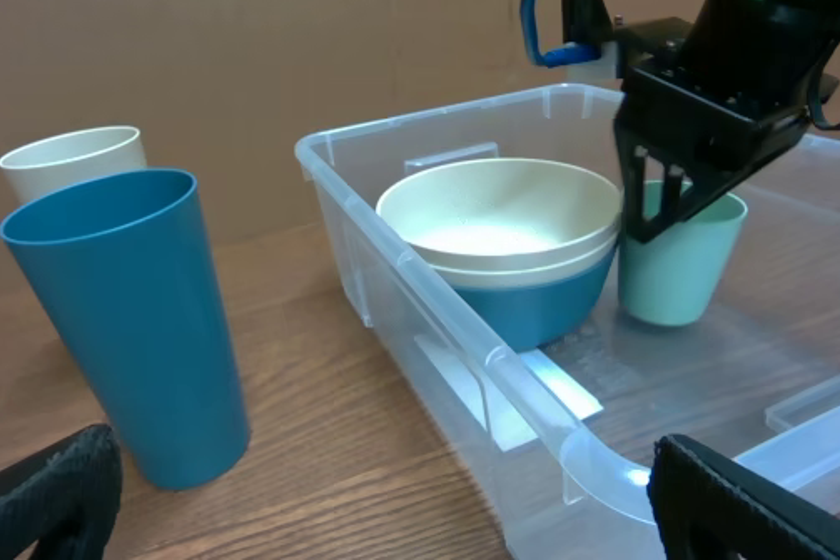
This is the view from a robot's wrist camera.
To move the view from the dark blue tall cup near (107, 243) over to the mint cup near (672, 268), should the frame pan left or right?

right

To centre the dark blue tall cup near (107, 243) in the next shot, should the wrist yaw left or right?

left

